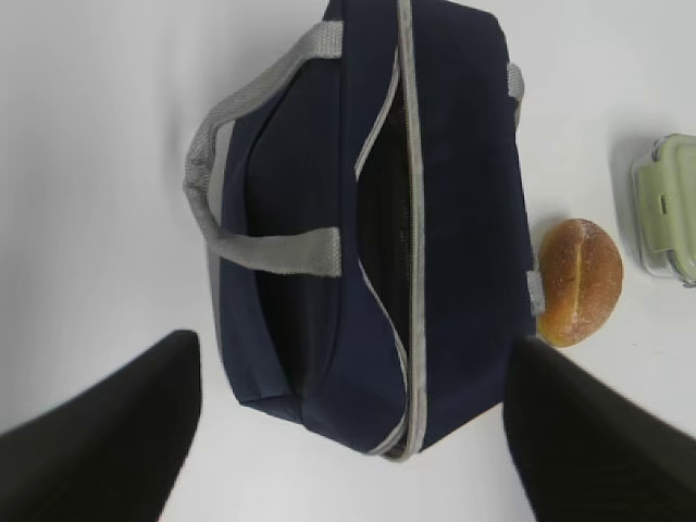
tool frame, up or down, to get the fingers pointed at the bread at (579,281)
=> Down.
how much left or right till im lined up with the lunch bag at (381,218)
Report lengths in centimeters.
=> 1.4 centimeters to the right.
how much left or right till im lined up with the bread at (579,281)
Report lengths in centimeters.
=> 18.5 centimeters to the right.
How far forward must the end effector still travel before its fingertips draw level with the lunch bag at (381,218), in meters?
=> About 0.158 meters.
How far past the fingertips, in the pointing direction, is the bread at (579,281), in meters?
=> About 0.300 meters.
